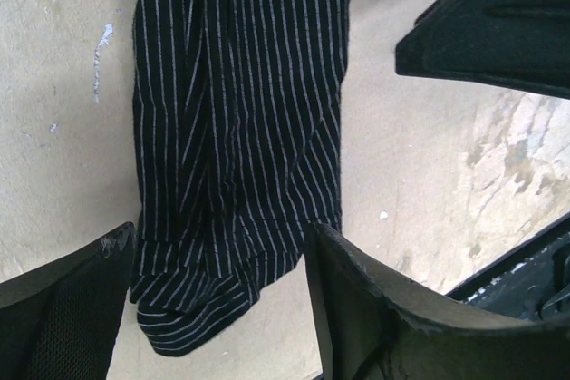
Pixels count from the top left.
The left/right displacement of the striped cloth at x=241, y=19 relative to the tool tip is 5 mm right.
To be level with the striped cloth at x=241, y=19, the gripper must still advance 71 mm.
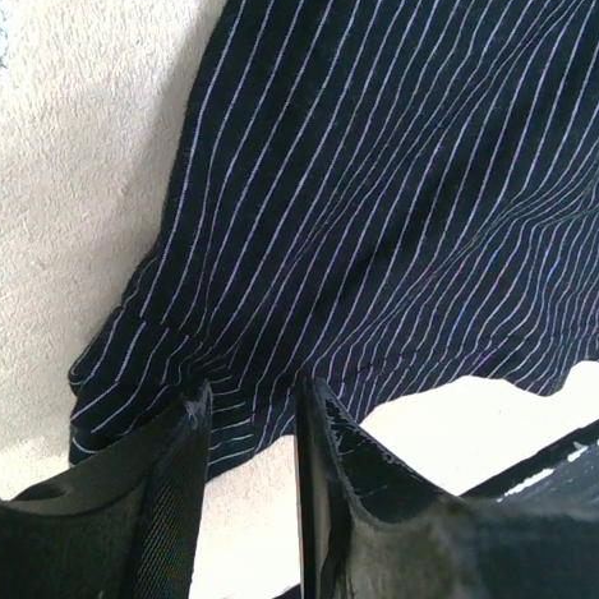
The left/right displacement of the striped cloth at x=452, y=139 relative to the tool tip is 48 mm right.
To be level with the striped cloth at x=452, y=139, the gripper must still advance 40 mm.
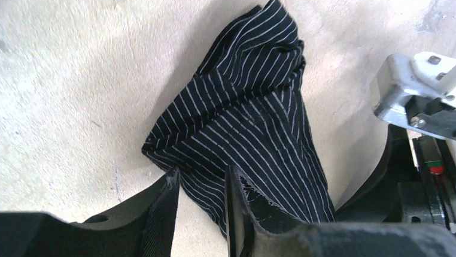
The left/right displacement of the striped cloth at x=233, y=122 relative to the tool tip is 16 mm right.
To be level with the striped cloth at x=233, y=122, the gripper must still advance 32 mm.
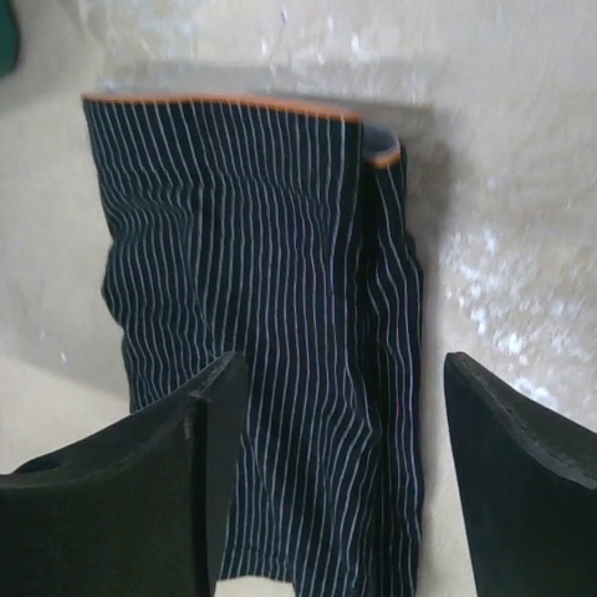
The left/right displacement of the striped cloth at x=261, y=261 relative to the tool tip is 35 mm left.
To be level with the striped cloth at x=261, y=261, the gripper must still advance 70 mm.
